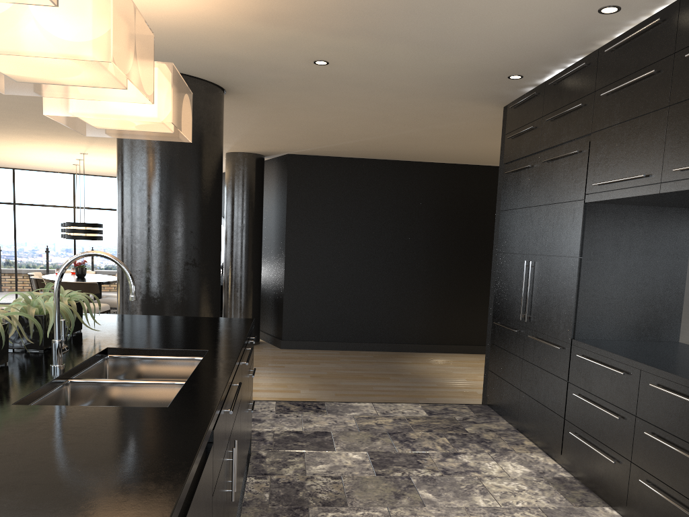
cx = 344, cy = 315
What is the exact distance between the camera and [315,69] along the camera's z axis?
4.12 meters

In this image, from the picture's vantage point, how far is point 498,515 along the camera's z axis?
300cm

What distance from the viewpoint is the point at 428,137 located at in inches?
257

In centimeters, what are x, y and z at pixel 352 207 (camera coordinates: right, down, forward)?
(12, -152, 837)

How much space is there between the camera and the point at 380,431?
4.25m

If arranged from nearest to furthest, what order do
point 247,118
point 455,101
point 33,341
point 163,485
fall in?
point 163,485 → point 33,341 → point 455,101 → point 247,118

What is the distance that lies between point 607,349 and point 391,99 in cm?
276

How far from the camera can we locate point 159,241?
175 inches

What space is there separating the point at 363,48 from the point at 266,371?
13.9 feet

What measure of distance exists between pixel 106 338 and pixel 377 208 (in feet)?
20.0

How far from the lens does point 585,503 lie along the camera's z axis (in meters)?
3.19

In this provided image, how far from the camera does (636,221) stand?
11.7 feet

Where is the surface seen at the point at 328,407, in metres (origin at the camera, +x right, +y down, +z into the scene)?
(-0.13, 0.75, 4.81)

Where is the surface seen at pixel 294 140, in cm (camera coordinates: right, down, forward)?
(-60, -209, 709)

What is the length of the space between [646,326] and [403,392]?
3023 mm

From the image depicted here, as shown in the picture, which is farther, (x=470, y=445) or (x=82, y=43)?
(x=470, y=445)

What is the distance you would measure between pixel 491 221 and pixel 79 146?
5.97 metres

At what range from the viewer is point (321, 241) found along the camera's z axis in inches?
330

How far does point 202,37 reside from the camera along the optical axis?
11.7ft

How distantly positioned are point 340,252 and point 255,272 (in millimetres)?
1268

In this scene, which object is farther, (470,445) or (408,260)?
(408,260)

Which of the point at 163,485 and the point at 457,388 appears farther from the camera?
the point at 457,388

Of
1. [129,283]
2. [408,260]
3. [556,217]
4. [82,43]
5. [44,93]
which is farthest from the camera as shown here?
[408,260]
